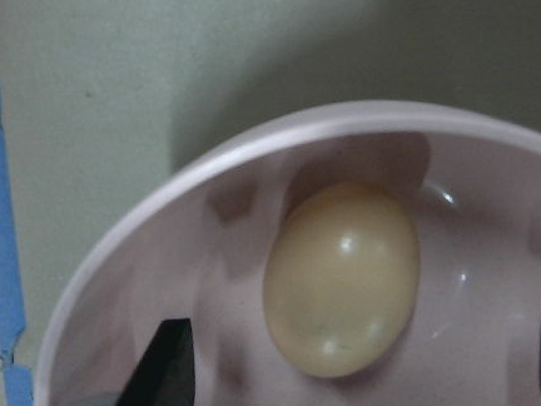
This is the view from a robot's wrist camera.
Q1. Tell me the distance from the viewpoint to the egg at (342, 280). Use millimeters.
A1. 158 millimeters.

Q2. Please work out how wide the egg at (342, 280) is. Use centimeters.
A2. 4.3 centimeters.

